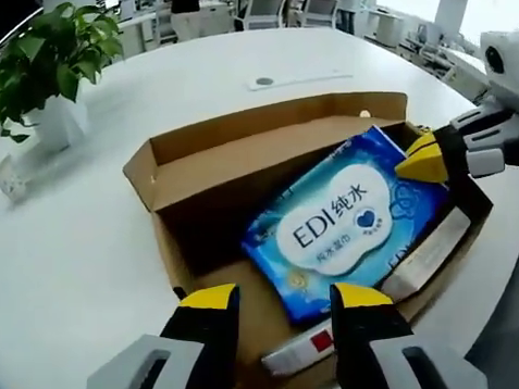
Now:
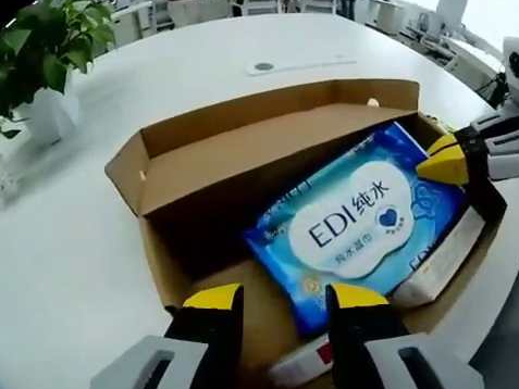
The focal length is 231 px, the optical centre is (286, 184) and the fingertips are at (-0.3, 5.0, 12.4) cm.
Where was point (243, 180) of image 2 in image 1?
[240, 186]
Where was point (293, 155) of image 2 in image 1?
[286, 161]
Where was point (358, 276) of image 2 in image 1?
[338, 273]
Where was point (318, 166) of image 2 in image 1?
[301, 173]
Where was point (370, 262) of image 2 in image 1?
[349, 260]
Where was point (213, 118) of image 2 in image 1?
[217, 130]
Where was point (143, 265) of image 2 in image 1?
[153, 259]
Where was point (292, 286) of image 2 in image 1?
[279, 281]
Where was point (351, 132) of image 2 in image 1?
[340, 139]
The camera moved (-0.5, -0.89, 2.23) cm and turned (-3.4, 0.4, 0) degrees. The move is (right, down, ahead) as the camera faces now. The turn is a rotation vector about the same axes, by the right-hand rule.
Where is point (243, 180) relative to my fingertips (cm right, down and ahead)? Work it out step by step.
In image 1: (240, 186)
Lens distortion: small
With the camera's turn undone = (240, 186) rotated by (3.4, -0.4, 0) degrees = (238, 172)
Parallax in y = 172 − 180 = -8 px, too small to triangulate
Depth by eye ≈ 15.9 cm
Right of the camera = (x − centre x) × depth / focal length = (243 − 286) × 15.9 / 231 = -3.0 cm
Down from the camera = (y − centre y) × depth / focal length = (180 − 184) × 15.9 / 231 = -0.3 cm
Offset = (right, down, depth) − fingertips = (-3.0, -0.3, 15.9) − (-0.3, 5.0, 12.4) = (-2.7, -5.3, 3.5) cm
Would the fingertips close on that exact spot? no
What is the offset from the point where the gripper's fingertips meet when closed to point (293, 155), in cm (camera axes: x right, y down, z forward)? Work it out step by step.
In image 1: (286, 161)
Lens distortion: small
With the camera's turn undone = (286, 161) rotated by (3.4, -0.4, 0) degrees = (284, 147)
Parallax in x = 284 − 293 = -9 px, too small to triangulate
Depth by eye ≈ 17.0 cm
Right of the camera = (x − centre x) × depth / focal length = (293 − 286) × 17.0 / 231 = 0.5 cm
Down from the camera = (y − centre y) × depth / focal length = (155 − 184) × 17.0 / 231 = -2.1 cm
Offset = (right, down, depth) − fingertips = (0.5, -2.1, 17.0) − (-0.3, 5.0, 12.4) = (0.8, -7.1, 4.6) cm
Would the fingertips close on that exact spot? no
